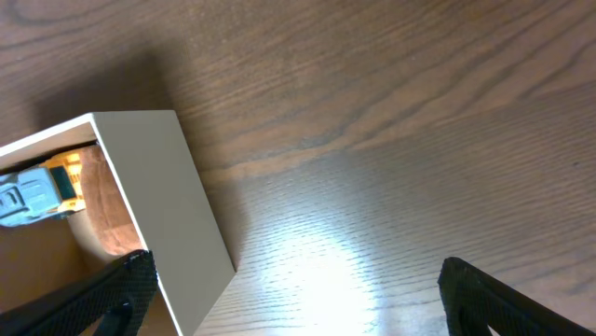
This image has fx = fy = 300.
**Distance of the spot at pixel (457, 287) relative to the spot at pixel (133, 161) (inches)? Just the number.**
8.7

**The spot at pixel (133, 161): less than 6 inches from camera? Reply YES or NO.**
NO

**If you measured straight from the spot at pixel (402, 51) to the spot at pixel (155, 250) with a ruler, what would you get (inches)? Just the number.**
10.0

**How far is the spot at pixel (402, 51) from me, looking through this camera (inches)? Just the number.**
10.2

